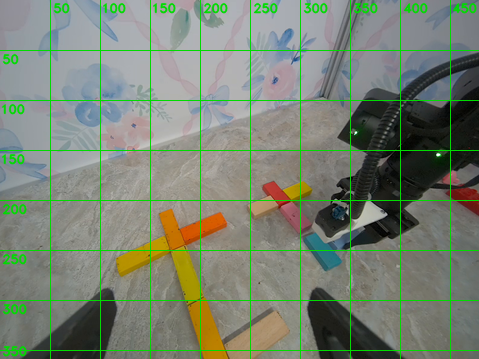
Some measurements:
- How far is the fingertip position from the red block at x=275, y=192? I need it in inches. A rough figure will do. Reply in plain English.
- Close to 15 inches.
